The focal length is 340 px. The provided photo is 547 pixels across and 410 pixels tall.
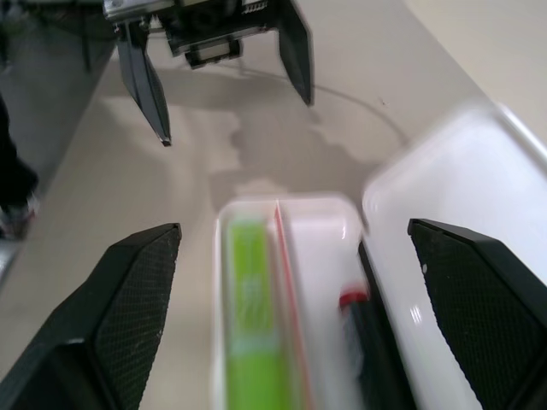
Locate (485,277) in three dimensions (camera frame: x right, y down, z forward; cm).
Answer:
(4.4, 1.5, 6.8)

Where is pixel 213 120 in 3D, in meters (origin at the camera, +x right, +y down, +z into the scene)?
(-0.045, -0.069, 0.272)

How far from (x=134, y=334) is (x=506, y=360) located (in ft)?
0.24

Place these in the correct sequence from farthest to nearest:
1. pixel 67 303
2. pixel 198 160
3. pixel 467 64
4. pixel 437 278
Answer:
pixel 467 64, pixel 198 160, pixel 437 278, pixel 67 303

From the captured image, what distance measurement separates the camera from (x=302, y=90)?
180 mm

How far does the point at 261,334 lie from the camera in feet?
0.52

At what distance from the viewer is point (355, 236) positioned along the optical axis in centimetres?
19.9

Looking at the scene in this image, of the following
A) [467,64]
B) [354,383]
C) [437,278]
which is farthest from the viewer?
[467,64]

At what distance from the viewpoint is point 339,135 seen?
0.27 metres

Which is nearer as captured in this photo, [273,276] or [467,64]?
[273,276]

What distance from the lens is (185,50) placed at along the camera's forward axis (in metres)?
0.20

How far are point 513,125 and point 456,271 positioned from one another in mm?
124

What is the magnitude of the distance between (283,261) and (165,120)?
98mm

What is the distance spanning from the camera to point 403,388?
0.15 meters

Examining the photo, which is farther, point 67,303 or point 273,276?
point 273,276

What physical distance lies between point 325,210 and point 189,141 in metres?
0.12

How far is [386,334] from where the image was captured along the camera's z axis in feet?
0.54

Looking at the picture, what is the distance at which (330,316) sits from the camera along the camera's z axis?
172mm

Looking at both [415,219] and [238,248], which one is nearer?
[415,219]

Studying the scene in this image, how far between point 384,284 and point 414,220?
0.09m

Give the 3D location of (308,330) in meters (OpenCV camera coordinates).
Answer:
(0.020, 0.062, 0.167)

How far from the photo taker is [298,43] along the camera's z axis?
0.18m

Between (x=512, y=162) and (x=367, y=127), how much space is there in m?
0.13
